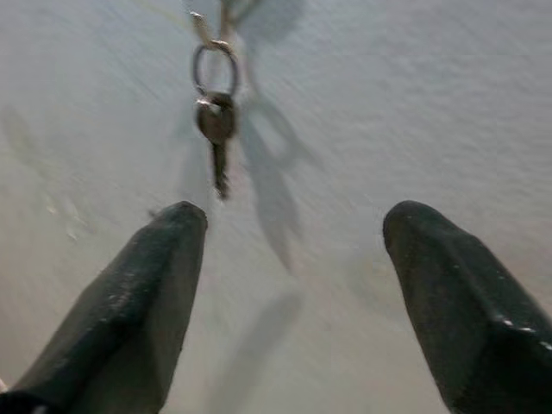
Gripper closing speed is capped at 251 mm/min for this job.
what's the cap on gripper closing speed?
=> It's capped at 251 mm/min.
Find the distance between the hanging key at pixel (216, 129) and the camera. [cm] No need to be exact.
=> 15 cm
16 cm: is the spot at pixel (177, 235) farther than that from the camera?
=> no
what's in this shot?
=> A key on a metal ring hangs from a hook against a pale wall, with two dark gripper fingers reaching in from the bottom corners.
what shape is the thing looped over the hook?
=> round, a ring
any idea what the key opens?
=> Can't tell from the photo what it opens.
